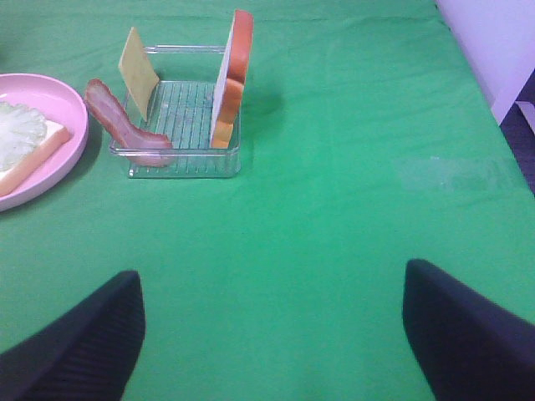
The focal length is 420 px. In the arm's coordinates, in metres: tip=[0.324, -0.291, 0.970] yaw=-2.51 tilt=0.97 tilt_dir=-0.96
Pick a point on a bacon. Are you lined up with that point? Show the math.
Bacon: pixel (104, 106)
Spot straight below the gripper: below the image
Error right in the image ≈ -0.152 m
Error up in the image ≈ 0.266 m
Image right, in the arm's axes = (cos(yaw), sin(yaw)) = (cos(-2.51), sin(-2.51)) = (-0.807, -0.590)
Image up, in the arm's axes = (-sin(yaw), cos(yaw)) = (0.590, -0.807)
Move = error right × image right + error up × image up = -0.152 × (-0.807, -0.590) + 0.266 × (0.590, -0.807) = (0.280, -0.125) m
Goal = tip + move = (0.324, -0.291) + (0.280, -0.125) = (0.604, -0.416) m
Distance to move = √(0.280² + (-0.125)²) = 0.307 m
Lined up (within 0.02 m)? 0.307 ≥ 0.02, so no
